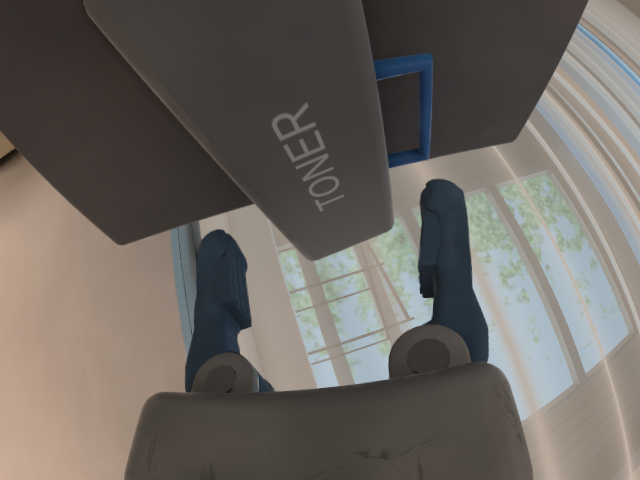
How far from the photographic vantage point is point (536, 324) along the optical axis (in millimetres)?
5281

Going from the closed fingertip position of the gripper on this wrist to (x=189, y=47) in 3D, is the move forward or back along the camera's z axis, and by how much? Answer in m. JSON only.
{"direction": "back", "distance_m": 0.055}

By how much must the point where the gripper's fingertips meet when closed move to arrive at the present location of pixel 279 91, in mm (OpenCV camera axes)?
(-16, -42, -31)

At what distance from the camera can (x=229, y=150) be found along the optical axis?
10.7cm

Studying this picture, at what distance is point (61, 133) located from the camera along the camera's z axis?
109mm

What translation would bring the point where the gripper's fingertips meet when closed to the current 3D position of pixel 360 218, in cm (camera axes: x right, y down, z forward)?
(2.1, -0.7, 6.3)

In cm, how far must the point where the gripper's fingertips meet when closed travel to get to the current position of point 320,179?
2.8

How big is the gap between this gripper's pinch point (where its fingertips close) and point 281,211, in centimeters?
3.8

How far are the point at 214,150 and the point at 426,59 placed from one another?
0.085 m

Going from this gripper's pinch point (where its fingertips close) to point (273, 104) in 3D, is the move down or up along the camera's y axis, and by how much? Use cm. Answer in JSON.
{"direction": "up", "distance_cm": 3.9}

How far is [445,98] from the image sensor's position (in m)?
0.176

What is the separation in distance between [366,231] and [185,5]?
0.169 metres

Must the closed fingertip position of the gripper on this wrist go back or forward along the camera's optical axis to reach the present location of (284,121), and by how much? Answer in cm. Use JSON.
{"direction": "back", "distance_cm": 1.9}

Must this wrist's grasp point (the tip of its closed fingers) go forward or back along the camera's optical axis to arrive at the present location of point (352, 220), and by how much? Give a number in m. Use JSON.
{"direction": "forward", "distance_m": 0.062}

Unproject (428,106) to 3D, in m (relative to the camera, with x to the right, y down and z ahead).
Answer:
(0.045, -0.056, 0.118)

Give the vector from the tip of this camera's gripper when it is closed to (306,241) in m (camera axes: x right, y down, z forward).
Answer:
(-0.011, 0.007, 0.068)

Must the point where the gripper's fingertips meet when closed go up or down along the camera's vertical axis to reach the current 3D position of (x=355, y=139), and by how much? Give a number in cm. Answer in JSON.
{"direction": "up", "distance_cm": 3.5}

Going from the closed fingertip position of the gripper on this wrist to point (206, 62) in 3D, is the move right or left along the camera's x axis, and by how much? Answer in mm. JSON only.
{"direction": "left", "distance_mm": 34}

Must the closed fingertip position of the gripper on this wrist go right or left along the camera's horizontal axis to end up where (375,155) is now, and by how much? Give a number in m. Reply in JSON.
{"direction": "right", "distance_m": 0.022}
